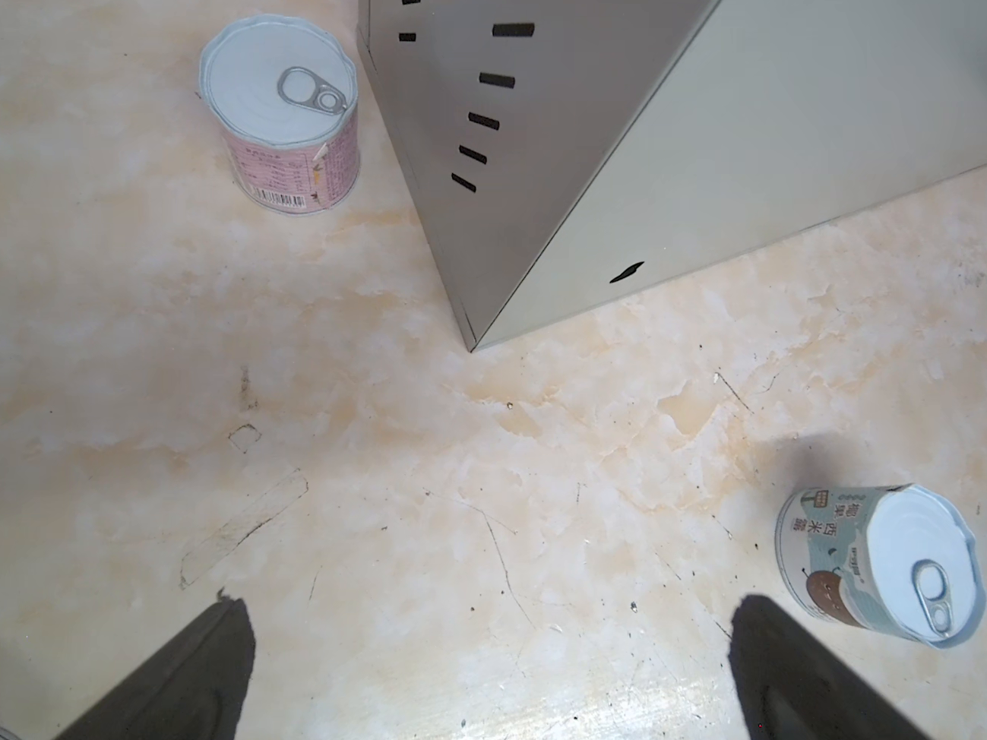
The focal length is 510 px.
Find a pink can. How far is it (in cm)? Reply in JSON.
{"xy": [277, 72], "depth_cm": 25.5}
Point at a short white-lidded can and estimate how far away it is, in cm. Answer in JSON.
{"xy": [875, 547], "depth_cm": 26.1}
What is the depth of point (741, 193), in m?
0.214
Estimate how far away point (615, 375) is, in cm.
32.1
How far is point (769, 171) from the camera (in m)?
0.202
